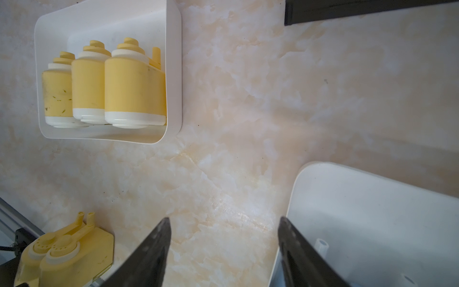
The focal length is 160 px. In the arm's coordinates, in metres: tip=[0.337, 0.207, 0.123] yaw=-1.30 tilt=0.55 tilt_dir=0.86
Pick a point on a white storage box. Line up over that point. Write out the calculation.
White storage box: pixel (106, 21)
Going straight down, the gripper lands at: (254, 180)
Error right in the image ≈ -0.246 m
Error up in the image ≈ 0.226 m
Image right, in the arm's axes = (cos(yaw), sin(yaw)) = (cos(-1.30), sin(-1.30)) = (0.267, -0.964)
Image up, in the arm's axes = (-sin(yaw), cos(yaw)) = (0.964, 0.267)
Move = error right × image right + error up × image up = -0.246 × (0.267, -0.964) + 0.226 × (0.964, 0.267) = (0.152, 0.297) m
New position = tip + move = (0.337, 0.207) + (0.152, 0.297) = (0.489, 0.504) m
Length of the move = √(0.152² + 0.297²) = 0.334 m
Lined up already (within 0.02 m)? 0.334 ≥ 0.02, so no
